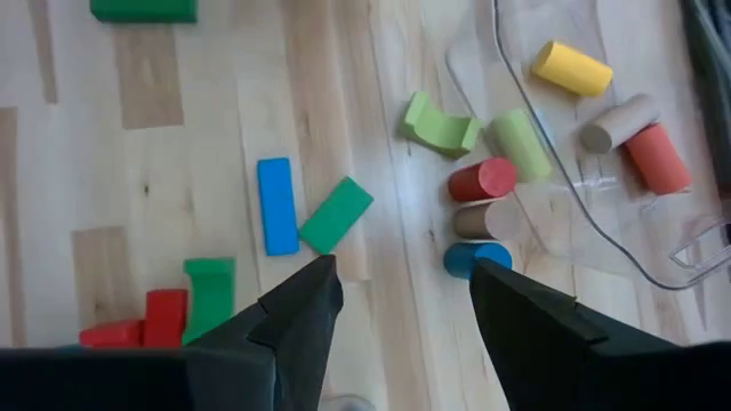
> Printing this photo line by line beginning at the top, would the yellow cylinder @ (564,66) start printing later than the tan cylinder @ (483,222)? Answer in JSON.
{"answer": "no"}
> If the camera panned left, would the plain wood-coloured cylinder @ (623,121)'s distance from the centre of the view grow? Answer in JSON.
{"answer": "yes"}
> Would shoving the plain wood-coloured cylinder @ (623,121) rightward bring it closer to the middle of the picture? Answer in JSON.
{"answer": "no"}
> Trimming the image upward from its lower edge, which of the tan cylinder @ (483,222) or the plain wood-coloured cylinder @ (623,121) is the last to be trimmed off? Answer in JSON.
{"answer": "the plain wood-coloured cylinder"}
